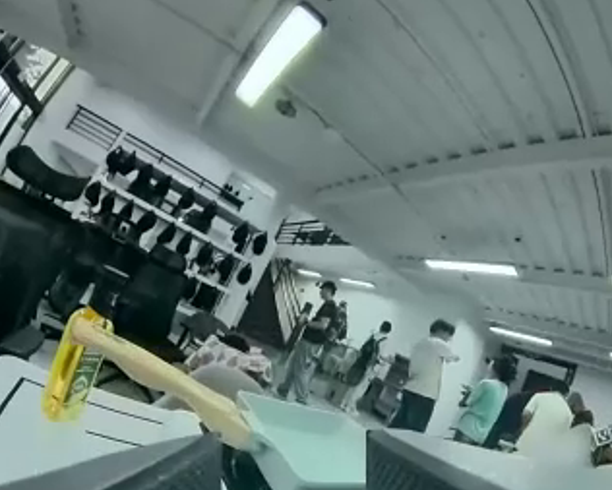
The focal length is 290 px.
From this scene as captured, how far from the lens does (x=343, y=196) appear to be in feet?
11.74

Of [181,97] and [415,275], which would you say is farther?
[415,275]

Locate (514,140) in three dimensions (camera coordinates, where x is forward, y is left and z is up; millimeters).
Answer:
(1905, -1519, 812)

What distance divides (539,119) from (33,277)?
2808 mm

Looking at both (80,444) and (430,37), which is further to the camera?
(430,37)

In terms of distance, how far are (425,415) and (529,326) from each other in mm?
3237

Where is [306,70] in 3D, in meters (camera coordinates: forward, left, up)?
(2.249, -0.017, 1.413)

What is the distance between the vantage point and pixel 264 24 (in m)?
1.75

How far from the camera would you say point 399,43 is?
1700mm

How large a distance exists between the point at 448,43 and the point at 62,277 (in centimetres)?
274.6

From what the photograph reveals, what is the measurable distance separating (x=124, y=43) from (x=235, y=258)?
102.23 inches

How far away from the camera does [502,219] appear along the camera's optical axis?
2.74 meters

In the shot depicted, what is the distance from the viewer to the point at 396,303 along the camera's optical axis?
4.95 metres

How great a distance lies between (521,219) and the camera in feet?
8.44

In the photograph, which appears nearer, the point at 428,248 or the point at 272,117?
the point at 272,117

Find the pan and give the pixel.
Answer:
(310, 450)

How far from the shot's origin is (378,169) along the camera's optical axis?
9.855 ft

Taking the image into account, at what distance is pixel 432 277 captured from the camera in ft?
15.15
